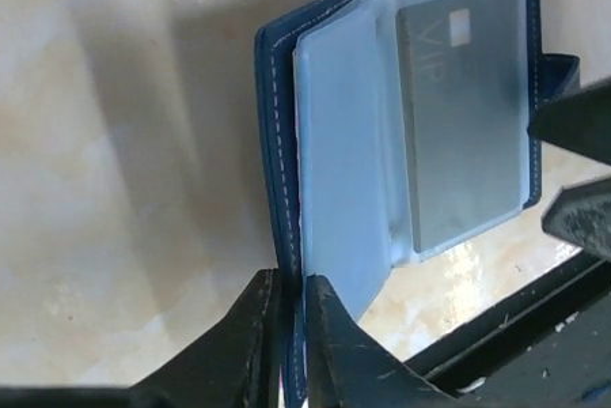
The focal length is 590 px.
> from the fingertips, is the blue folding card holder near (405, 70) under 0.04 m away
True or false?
false
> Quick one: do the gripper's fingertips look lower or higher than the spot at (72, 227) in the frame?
lower
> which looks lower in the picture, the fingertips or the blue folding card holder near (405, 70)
the fingertips
